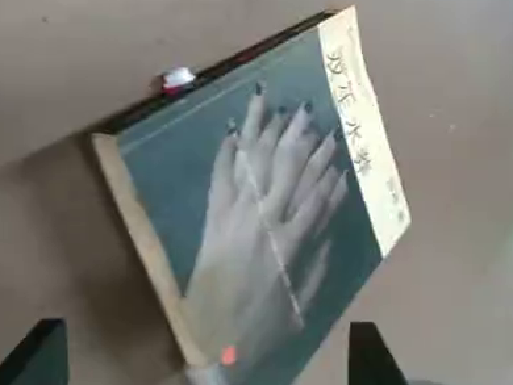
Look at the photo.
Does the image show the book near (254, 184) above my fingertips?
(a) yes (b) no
a

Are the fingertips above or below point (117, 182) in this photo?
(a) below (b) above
a

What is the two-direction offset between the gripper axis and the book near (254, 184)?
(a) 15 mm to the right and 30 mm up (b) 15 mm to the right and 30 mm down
a

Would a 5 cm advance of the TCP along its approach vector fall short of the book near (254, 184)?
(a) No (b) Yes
b

